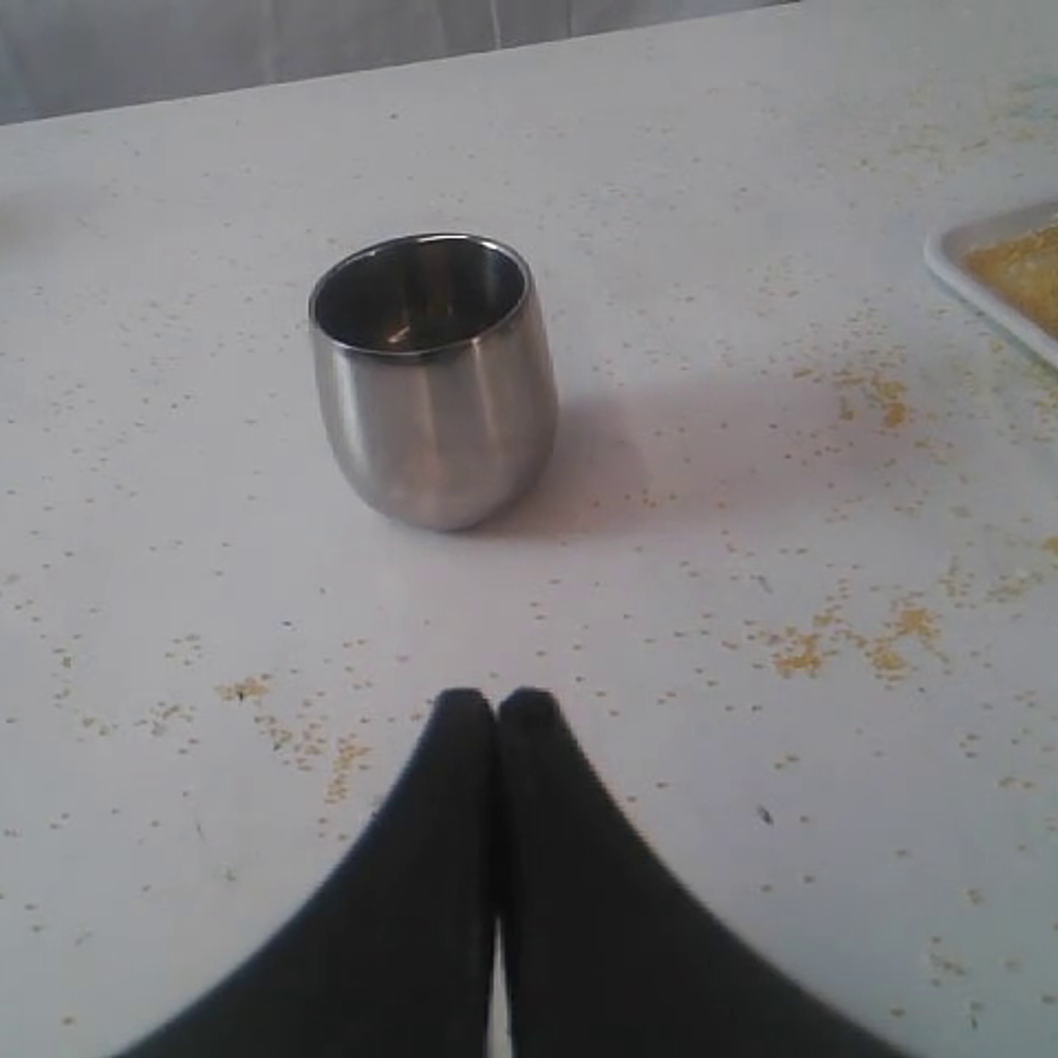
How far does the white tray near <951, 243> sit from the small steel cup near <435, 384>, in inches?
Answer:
9.9 inches
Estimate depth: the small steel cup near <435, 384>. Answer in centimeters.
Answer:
30.6 centimeters
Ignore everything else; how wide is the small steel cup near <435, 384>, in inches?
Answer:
2.8 inches
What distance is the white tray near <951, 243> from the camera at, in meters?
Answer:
0.440 meters
